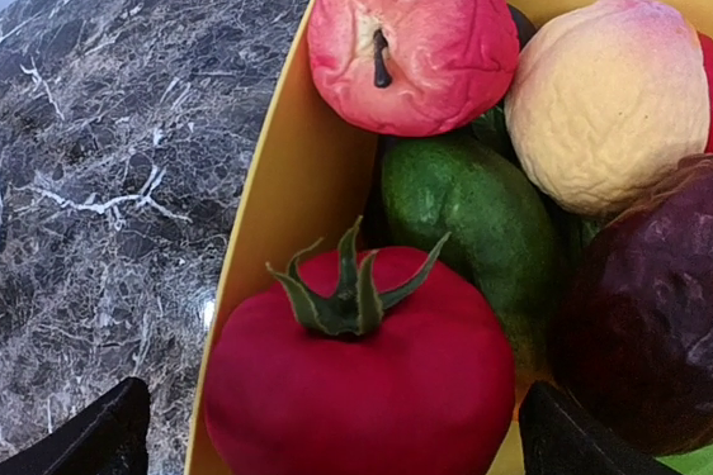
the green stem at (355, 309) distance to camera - 0.09 m
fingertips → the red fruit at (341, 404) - 0.02 m
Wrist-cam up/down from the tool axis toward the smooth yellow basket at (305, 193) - up
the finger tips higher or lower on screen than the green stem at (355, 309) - lower
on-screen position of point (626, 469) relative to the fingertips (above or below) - below
